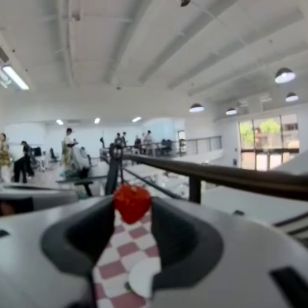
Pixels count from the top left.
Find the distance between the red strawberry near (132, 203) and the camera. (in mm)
102 millimetres

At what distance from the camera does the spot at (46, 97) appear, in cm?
318.2 centimetres

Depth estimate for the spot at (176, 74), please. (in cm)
440.9 centimetres

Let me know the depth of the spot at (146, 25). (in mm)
1849 millimetres

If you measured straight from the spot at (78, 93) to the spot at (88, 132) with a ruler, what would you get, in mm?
1626 millimetres

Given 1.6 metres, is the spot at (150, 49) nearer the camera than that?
no

